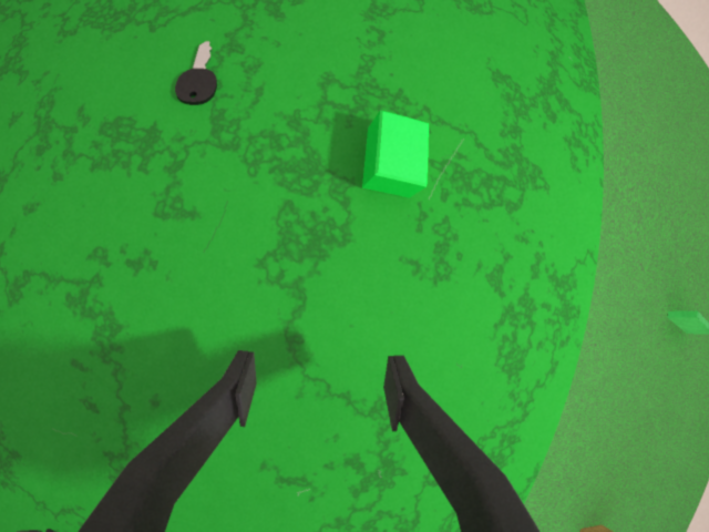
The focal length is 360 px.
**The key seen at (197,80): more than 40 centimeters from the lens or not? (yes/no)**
no

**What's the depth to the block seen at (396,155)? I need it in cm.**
15.6 centimeters

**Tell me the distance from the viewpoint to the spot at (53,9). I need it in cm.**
13.1 centimeters

